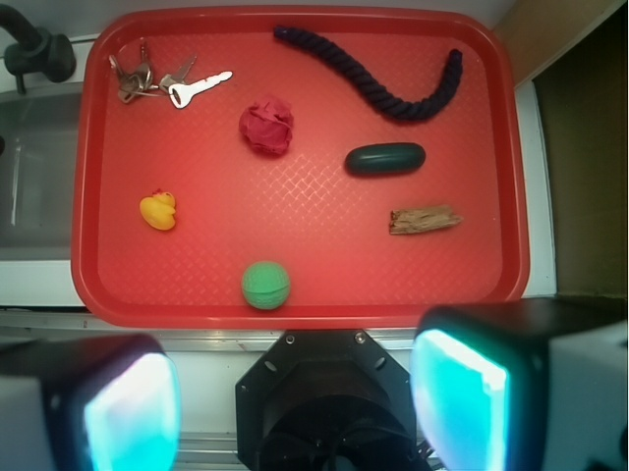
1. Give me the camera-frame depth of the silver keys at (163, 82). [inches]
11.6 in
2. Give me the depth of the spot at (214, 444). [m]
0.276 m
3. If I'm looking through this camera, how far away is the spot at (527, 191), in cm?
29.5 cm
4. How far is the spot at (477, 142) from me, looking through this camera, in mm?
297 mm
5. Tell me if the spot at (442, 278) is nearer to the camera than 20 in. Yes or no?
Yes
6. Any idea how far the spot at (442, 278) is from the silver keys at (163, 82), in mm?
314 mm
